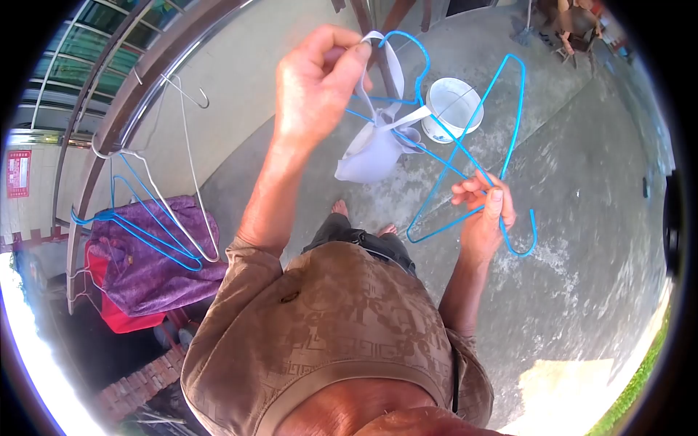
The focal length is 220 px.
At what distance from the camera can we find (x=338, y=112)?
0.171 meters

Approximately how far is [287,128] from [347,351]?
0.651ft

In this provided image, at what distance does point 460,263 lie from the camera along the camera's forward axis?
1.055ft

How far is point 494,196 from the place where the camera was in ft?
0.726

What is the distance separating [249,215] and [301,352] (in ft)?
0.605

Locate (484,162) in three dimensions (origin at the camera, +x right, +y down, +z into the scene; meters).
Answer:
(0.872, -0.381, 1.115)

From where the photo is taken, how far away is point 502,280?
1.242m

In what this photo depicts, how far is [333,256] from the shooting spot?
1.195 feet

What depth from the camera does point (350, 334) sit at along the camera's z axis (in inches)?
7.24

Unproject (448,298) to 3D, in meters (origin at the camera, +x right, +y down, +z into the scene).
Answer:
(0.191, 0.131, 0.350)

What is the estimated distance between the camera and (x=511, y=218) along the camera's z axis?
23.4 centimetres

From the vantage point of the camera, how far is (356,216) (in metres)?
1.366

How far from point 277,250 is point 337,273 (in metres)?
0.105

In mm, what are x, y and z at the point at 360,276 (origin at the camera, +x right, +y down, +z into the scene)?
(26, 68, 290)

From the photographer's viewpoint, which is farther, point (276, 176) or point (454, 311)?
point (454, 311)

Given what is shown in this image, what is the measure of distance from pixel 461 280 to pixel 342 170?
291 millimetres

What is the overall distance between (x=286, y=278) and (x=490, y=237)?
0.960ft

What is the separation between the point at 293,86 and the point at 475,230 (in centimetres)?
27.1

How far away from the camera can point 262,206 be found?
0.257m
